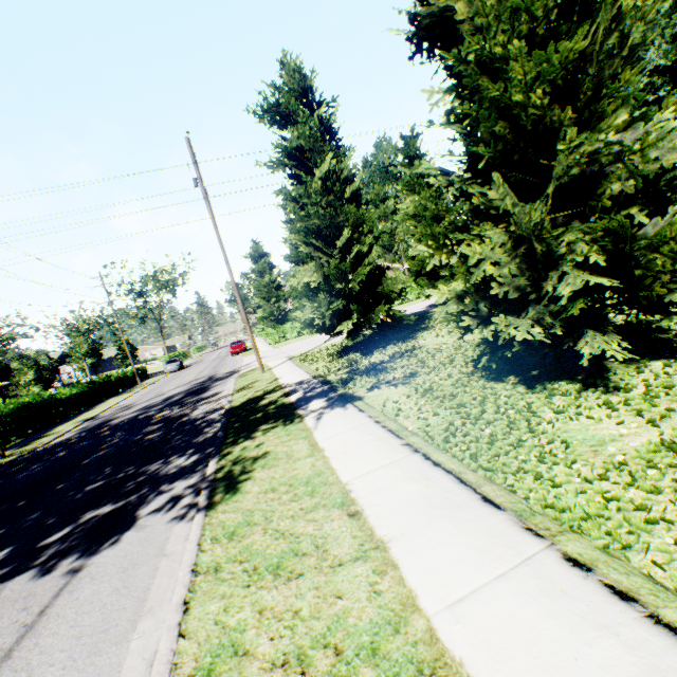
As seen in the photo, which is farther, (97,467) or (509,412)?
(97,467)

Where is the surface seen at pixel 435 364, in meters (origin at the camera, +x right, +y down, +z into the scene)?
(2.69, 0.72, 9.39)

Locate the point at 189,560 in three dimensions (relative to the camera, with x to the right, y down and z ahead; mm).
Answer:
(-1728, 2577, 3936)

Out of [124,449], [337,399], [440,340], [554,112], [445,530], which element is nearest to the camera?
[445,530]

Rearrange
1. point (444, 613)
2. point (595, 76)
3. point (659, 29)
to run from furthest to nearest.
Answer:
1. point (659, 29)
2. point (595, 76)
3. point (444, 613)

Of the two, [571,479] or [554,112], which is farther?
[554,112]

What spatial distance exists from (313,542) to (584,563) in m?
2.42

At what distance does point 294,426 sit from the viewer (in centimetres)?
754

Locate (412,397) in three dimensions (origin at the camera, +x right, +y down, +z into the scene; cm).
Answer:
(159, 127, 732)

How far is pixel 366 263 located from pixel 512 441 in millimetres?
9977

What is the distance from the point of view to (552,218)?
18.4ft

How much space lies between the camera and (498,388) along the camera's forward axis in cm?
638

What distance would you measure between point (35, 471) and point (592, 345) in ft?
50.8

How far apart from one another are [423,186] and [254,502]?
23554 millimetres

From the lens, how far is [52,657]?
10.7ft

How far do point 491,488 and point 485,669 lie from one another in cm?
178

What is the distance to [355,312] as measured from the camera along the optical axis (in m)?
12.6

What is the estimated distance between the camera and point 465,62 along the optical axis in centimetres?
489

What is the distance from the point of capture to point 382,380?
952 centimetres

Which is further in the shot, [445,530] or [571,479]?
[571,479]

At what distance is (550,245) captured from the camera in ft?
16.1

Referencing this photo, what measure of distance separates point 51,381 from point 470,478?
127 feet

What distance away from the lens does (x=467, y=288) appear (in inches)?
202
